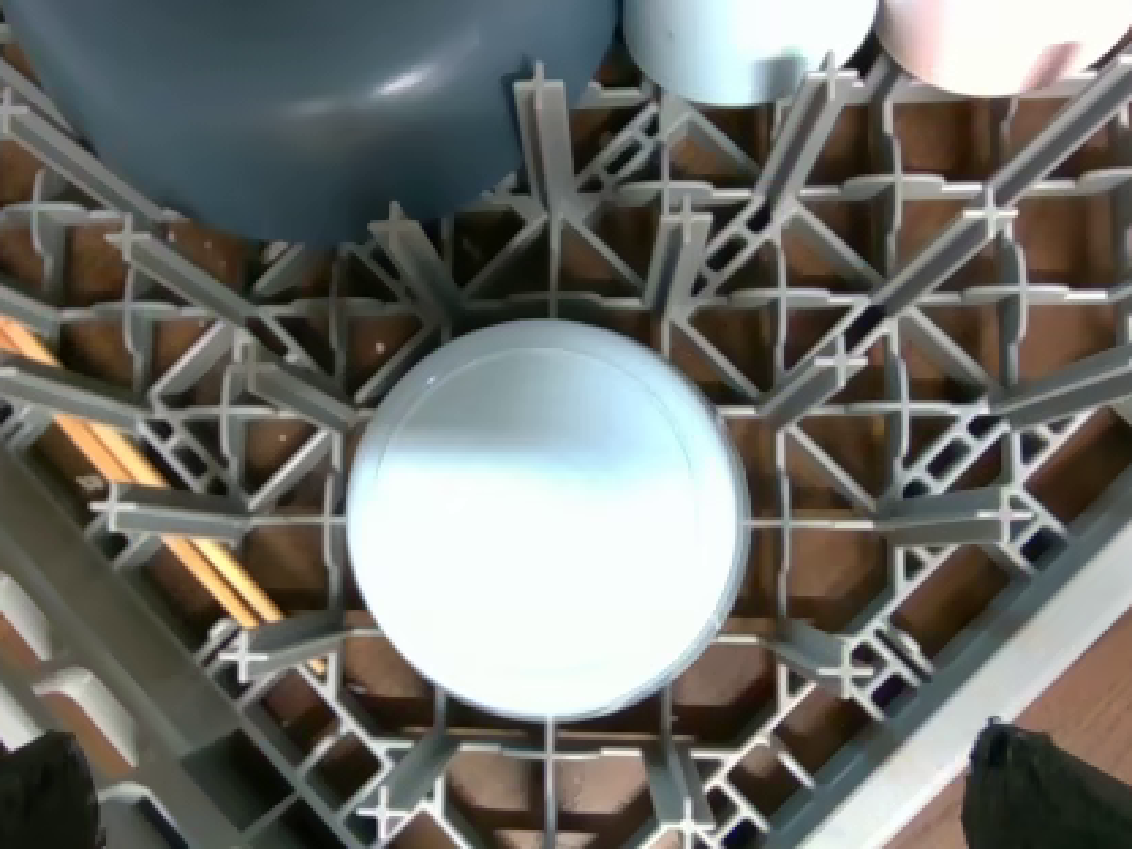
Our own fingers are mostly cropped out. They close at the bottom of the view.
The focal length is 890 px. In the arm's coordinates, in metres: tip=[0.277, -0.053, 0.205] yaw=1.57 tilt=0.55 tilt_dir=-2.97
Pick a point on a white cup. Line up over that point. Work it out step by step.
White cup: at (983, 44)
Where the gripper would land: (569, 682)
Offset right in the picture ≈ 0.116 m
Offset up in the picture ≈ 0.176 m
Picture right, in the arm's axes = (cos(yaw), sin(yaw)) = (cos(1.57), sin(1.57)) = (0.001, 1.000)
Picture up, in the arm's axes = (-sin(yaw), cos(yaw)) = (-1.000, 0.001)
Move = offset right × picture right + offset up × picture up = 0.116 × (0.001, 1.000) + 0.176 × (-1.000, 0.001) = (-0.176, 0.116) m
New position = tip + move = (0.277, -0.053) + (-0.176, 0.116) = (0.101, 0.063) m
Length of the move = √((-0.176)² + 0.116²) = 0.211 m
Lined up before moving (within 0.02 m)? 0.211 ≥ 0.02, so no
